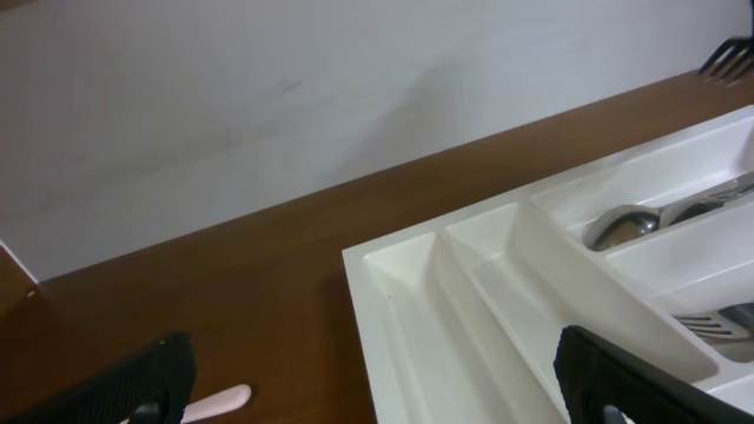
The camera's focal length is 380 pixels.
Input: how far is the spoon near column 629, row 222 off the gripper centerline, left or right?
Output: right by 22.8 centimeters
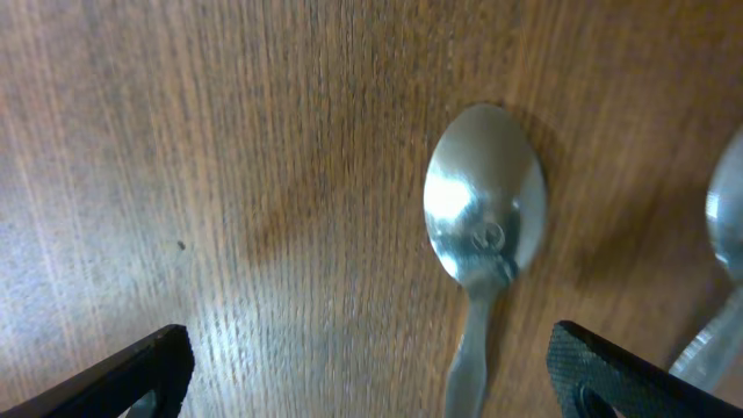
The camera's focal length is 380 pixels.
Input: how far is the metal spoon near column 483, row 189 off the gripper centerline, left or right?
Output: right by 2.7 centimeters
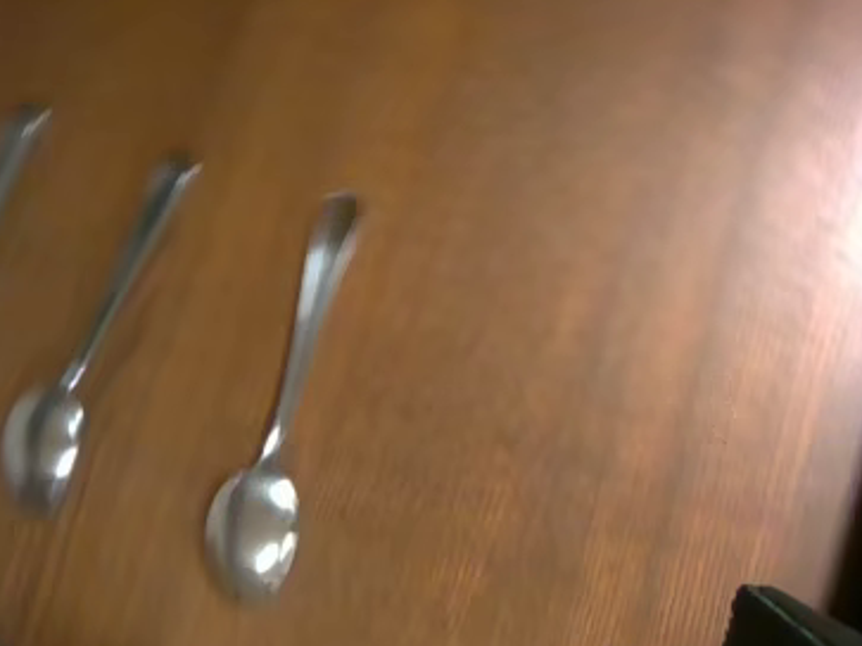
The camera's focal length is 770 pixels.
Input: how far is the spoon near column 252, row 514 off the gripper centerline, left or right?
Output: left by 4.5 centimeters
